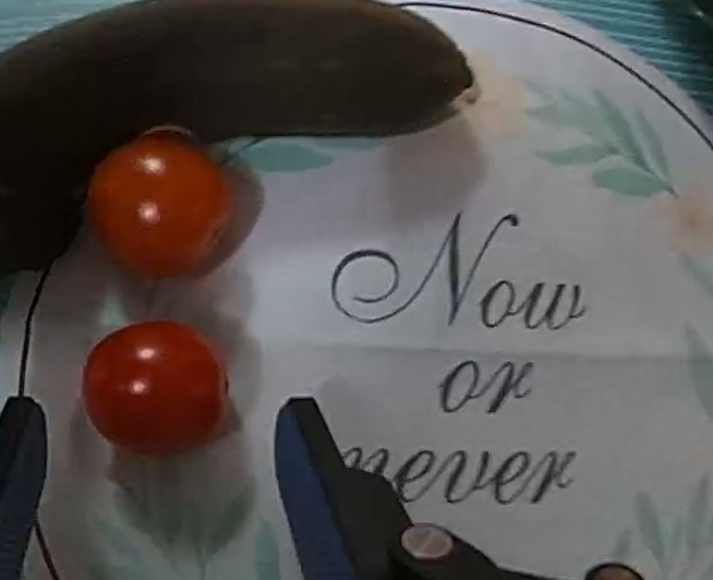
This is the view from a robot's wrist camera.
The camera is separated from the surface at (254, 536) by 127mm.
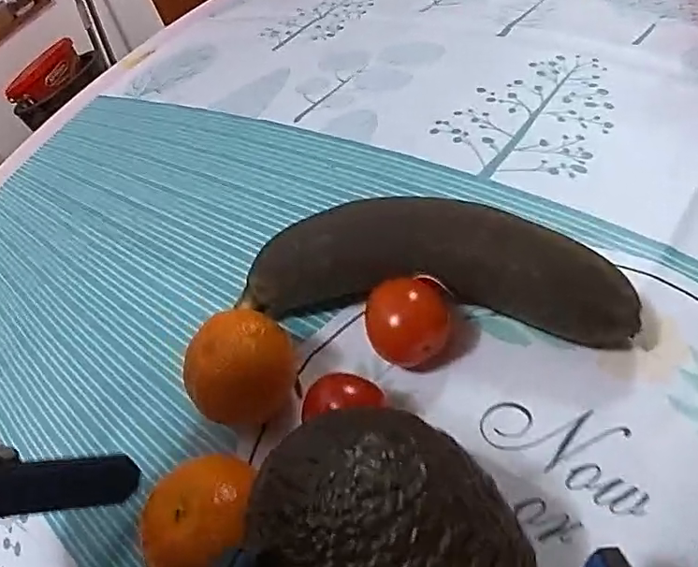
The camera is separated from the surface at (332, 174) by 277mm.
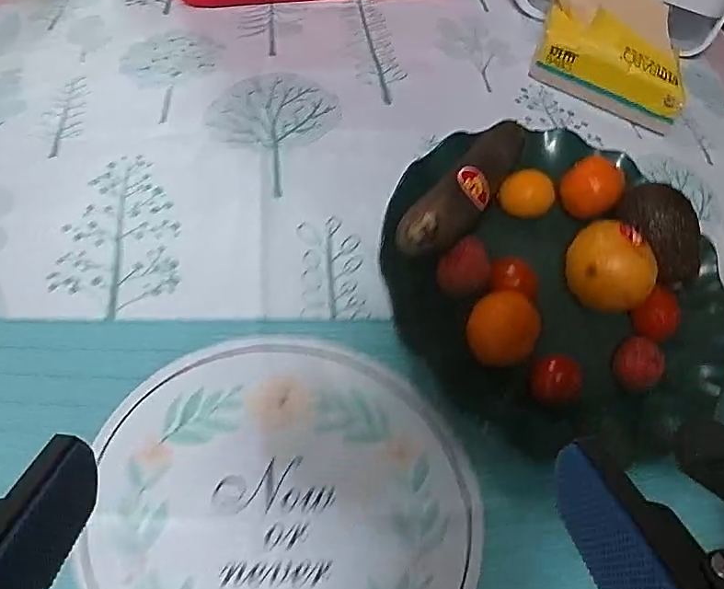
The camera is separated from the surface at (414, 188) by 338mm.
